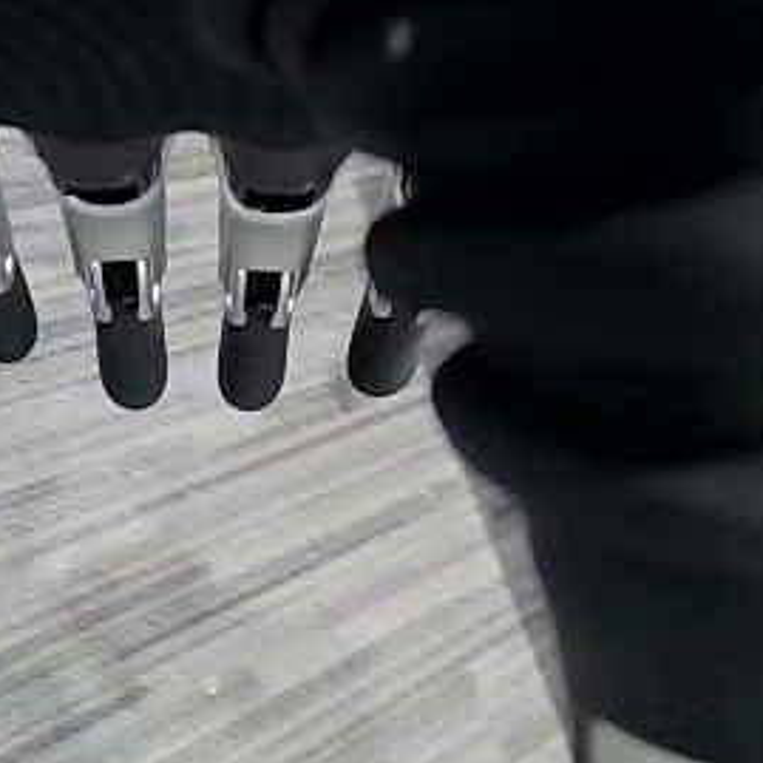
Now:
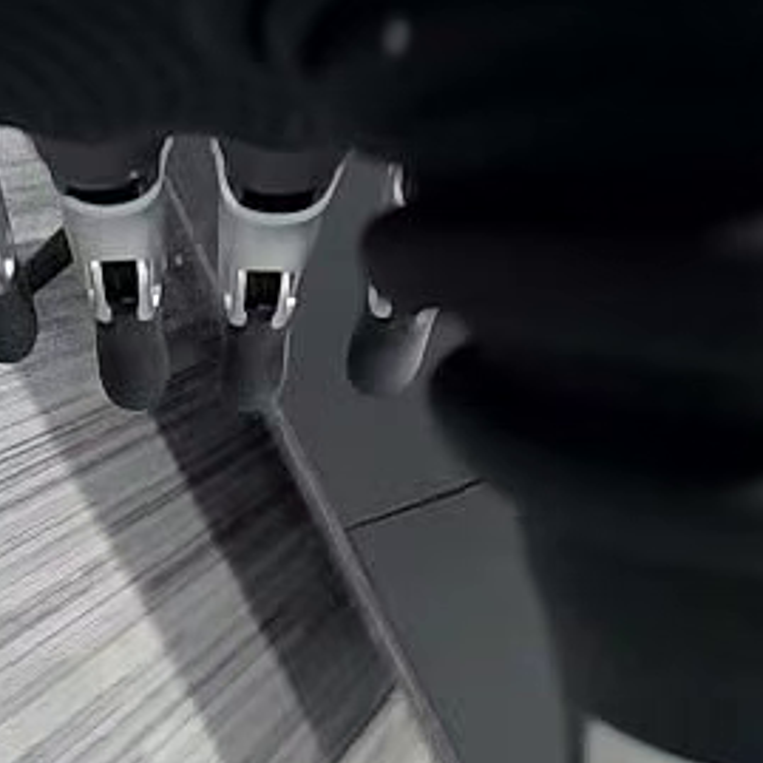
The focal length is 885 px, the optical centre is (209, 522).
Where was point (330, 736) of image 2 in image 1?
hidden
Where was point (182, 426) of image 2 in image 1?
hidden
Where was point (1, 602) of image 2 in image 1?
[359, 512]
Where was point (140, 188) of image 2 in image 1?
on the gripper
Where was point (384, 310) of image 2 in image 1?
on the gripper
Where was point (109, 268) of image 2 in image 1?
on the gripper
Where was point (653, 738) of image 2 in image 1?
on the gripper
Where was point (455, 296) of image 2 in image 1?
on the gripper
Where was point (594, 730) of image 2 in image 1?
on the gripper
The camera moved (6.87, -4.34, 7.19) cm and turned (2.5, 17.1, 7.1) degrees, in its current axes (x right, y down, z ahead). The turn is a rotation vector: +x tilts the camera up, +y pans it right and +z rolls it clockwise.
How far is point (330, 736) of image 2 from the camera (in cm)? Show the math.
In image 1: hidden, so can't triangulate
Estimated depth ≈ 102.4 cm
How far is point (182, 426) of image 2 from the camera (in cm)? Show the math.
In image 1: hidden, so can't triangulate
Estimated depth ≈ 96.7 cm
